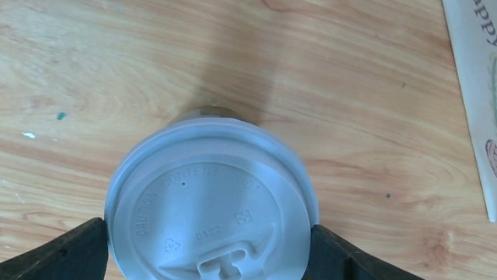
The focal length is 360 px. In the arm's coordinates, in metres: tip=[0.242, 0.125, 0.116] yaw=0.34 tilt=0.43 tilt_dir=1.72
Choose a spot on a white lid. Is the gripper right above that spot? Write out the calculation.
White lid: at (213, 213)
Where the gripper would land: (206, 227)
Offset right in the picture ≈ 0.003 m
Offset up in the picture ≈ 0.012 m
Picture right, in the arm's axes = (cos(yaw), sin(yaw)) = (cos(0.34), sin(0.34)) = (0.943, 0.333)
Picture up, in the arm's axes = (-sin(yaw), cos(yaw)) = (-0.333, 0.943)
Move = offset right · picture right + offset up · picture up = 0.003 · (0.943, 0.333) + 0.012 · (-0.333, 0.943) = (-0.001, 0.012) m
New position = tip + move = (0.242, 0.125) + (-0.001, 0.012) = (0.241, 0.137) m
Length of the move = √((-0.001)² + 0.012²) = 0.012 m
Lined up (within 0.02 m)? 0.012 < 0.02, so yes
